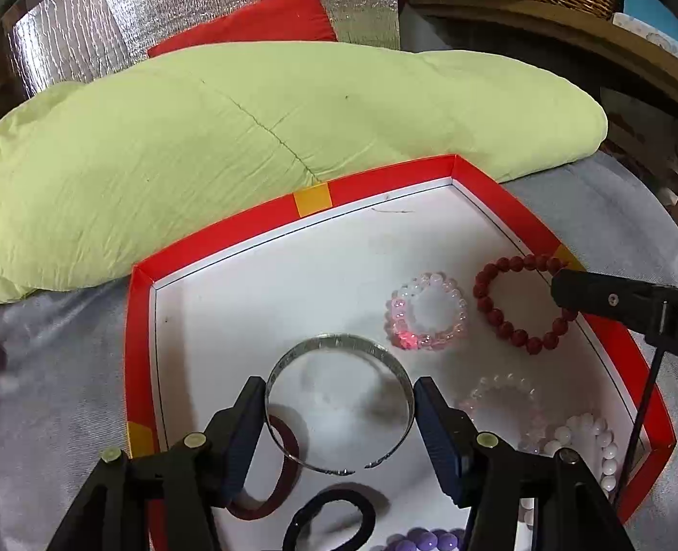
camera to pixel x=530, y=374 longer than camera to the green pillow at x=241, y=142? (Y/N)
N
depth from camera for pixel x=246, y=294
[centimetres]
18.3cm
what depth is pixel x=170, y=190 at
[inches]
6.7in
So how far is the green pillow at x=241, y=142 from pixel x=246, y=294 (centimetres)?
9.9cm
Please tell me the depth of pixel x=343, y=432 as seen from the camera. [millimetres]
126mm
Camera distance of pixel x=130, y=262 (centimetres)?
18.9cm
